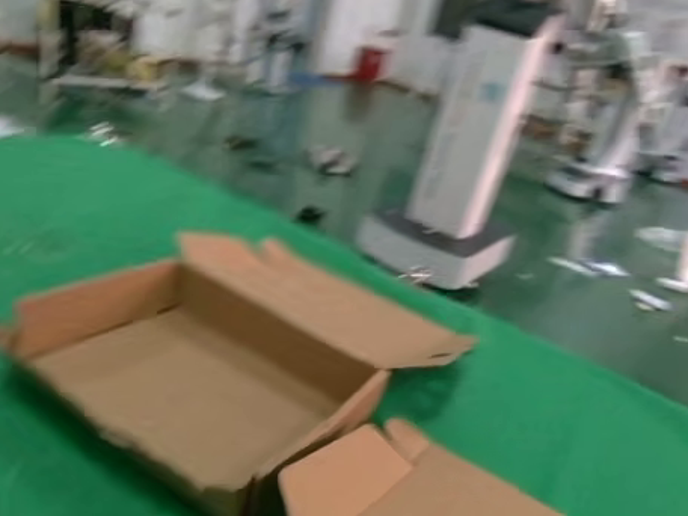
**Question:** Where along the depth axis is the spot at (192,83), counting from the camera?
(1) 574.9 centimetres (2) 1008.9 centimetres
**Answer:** 1

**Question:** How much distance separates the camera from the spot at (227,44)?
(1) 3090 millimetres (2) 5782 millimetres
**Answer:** 2

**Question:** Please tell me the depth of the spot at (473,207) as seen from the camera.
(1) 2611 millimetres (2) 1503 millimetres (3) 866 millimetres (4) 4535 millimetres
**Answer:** 1

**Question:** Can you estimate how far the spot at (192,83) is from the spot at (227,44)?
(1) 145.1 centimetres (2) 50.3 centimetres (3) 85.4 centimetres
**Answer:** 2

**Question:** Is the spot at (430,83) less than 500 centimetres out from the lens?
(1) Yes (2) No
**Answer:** 2

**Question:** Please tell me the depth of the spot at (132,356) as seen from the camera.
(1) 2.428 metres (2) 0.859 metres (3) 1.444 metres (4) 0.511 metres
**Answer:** 4

